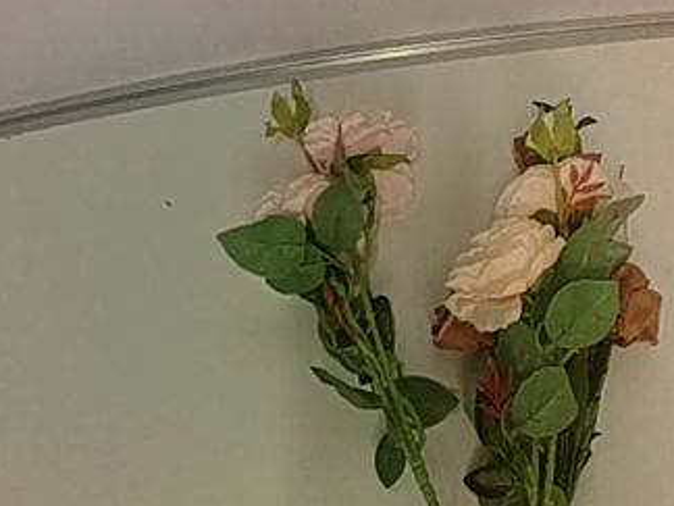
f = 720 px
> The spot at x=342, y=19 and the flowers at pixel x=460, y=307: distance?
28.9 centimetres
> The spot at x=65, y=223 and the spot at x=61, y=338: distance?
9.7 centimetres
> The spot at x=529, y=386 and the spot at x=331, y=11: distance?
34.0 centimetres
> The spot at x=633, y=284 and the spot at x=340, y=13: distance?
31.6 centimetres
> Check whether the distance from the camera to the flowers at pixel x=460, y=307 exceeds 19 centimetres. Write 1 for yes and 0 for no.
1
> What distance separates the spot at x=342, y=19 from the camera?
55.3 centimetres
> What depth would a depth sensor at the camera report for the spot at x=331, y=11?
54.5 centimetres
